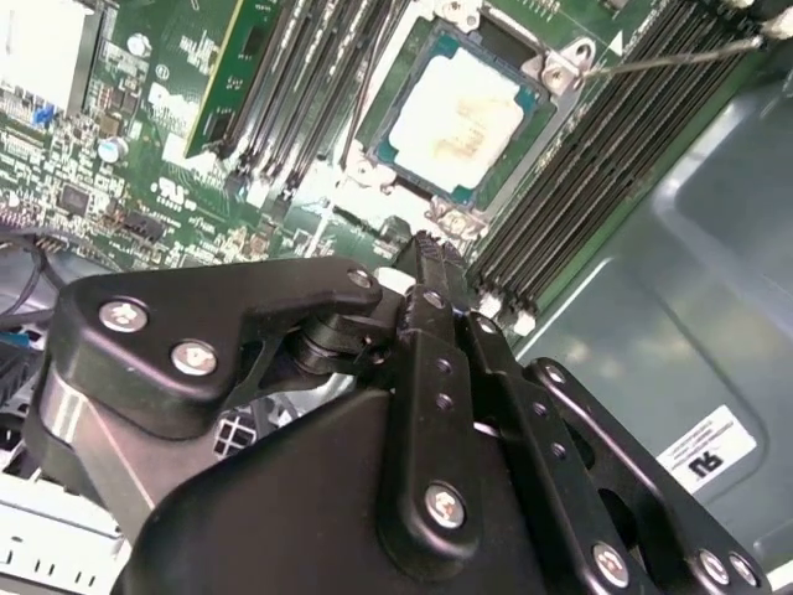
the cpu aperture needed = 4 cm
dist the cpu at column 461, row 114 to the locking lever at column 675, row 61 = 8 cm
